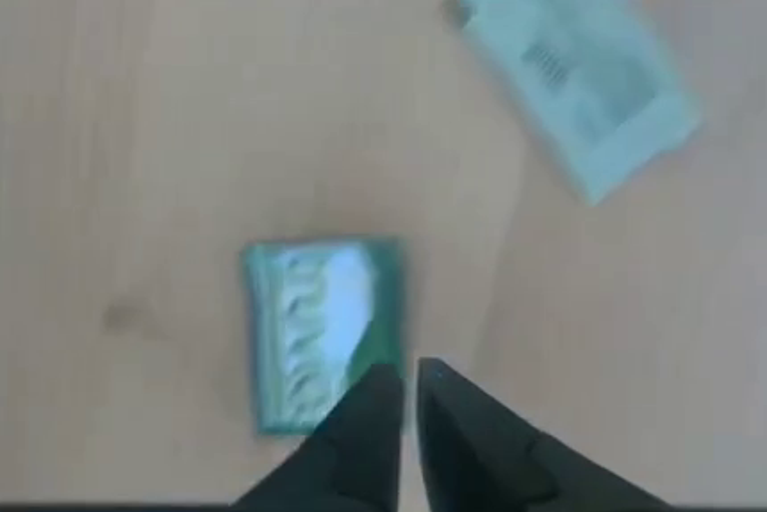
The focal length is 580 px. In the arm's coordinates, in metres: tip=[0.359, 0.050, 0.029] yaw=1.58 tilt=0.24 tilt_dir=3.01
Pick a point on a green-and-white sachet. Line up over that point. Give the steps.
Green-and-white sachet: pixel (314, 329)
Where the gripper would land: (380, 352)
Error right in the image: about -0.016 m
Error up in the image: about 0.006 m
Image right, in the arm's axes = (cos(yaw), sin(yaw)) = (cos(1.58), sin(1.58)) = (-0.009, 1.000)
Image up, in the arm's axes = (-sin(yaw), cos(yaw)) = (-1.000, -0.009)
Move = error right * image right + error up * image up = -0.016 * (-0.009, 1.000) + 0.006 * (-1.000, -0.009) = (-0.006, -0.016) m
Goal = tip + move = (0.359, 0.050) + (-0.006, -0.016) = (0.353, 0.034) m
Distance to move = sqrt((-0.006)^2 + (-0.016)^2) = 0.017 m
Lined up before the move (within 0.02 m)? 0.017 < 0.02, so yes
